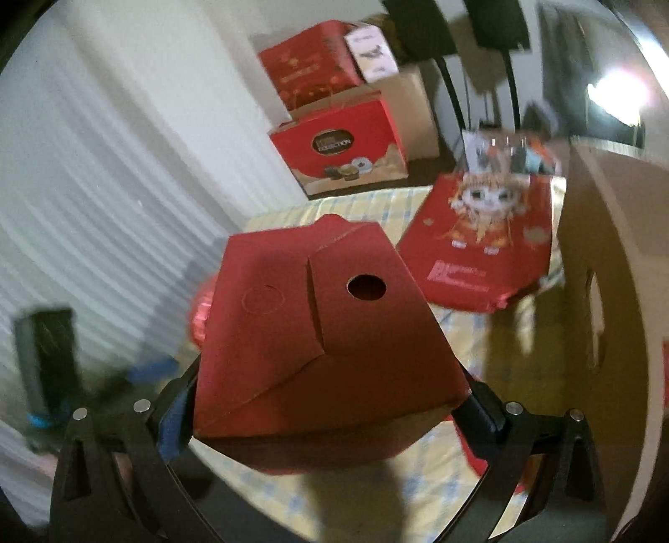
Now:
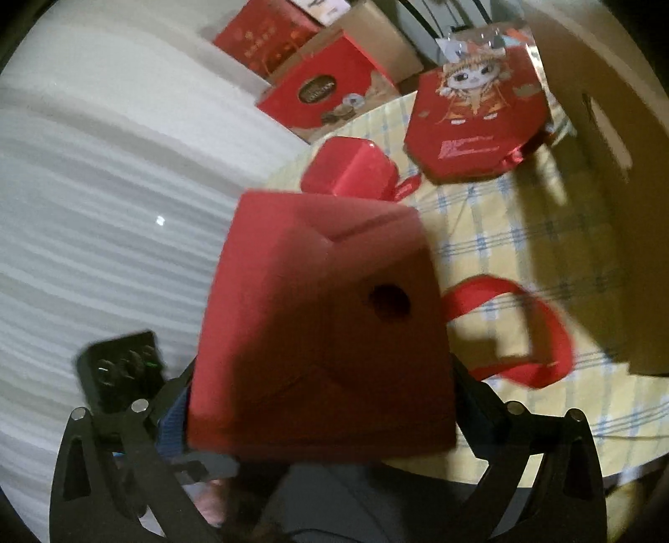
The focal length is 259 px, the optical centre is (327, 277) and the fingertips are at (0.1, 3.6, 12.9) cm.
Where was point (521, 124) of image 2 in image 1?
[517, 271]
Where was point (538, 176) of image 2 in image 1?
[514, 321]
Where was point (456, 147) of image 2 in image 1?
[448, 272]
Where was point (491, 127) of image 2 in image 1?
[488, 264]
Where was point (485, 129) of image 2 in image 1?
[481, 263]
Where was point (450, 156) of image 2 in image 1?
[439, 281]
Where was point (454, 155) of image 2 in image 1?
[443, 281]
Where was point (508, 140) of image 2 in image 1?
[499, 285]
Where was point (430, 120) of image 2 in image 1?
[432, 231]
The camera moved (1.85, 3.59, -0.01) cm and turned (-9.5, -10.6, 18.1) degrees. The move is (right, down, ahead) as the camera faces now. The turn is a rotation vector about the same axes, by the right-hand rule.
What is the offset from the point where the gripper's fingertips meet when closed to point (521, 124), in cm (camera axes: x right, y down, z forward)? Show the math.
Same point in image 1: (517, 271)
Lens distortion: too large to triangulate
Depth by eye ≈ 12.8 cm
Right of the camera ≈ 14.8 cm
Down from the camera ≈ -11.7 cm
From the fingertips = (right, down, depth) - fingertips = (14.8, -11.7, 12.8) - (0.1, 3.6, 12.9) = (14.7, -15.3, -0.1) cm
Between the fingers? no
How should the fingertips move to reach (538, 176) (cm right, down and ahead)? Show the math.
Same point in image 1: (514, 321)
Lens distortion: too large to triangulate
Depth by eye ≈ 14.2 cm
Right of the camera ≈ 16.9 cm
Down from the camera ≈ -8.0 cm
From the fingertips = (right, down, depth) - fingertips = (16.9, -8.0, 14.2) - (0.1, 3.6, 12.9) = (16.8, -11.6, 1.3) cm
Between the fingers? no
